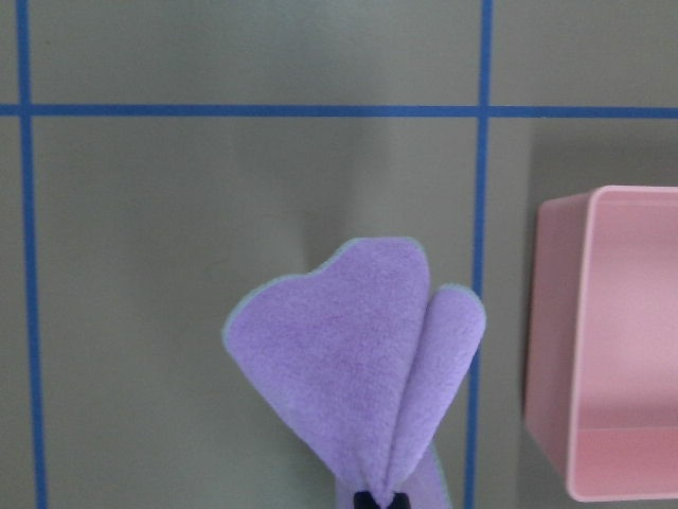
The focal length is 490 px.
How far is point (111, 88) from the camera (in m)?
0.421
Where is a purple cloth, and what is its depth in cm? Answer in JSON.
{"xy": [356, 354], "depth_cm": 19.7}
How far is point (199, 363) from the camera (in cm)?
44.7
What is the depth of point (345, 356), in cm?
19.7
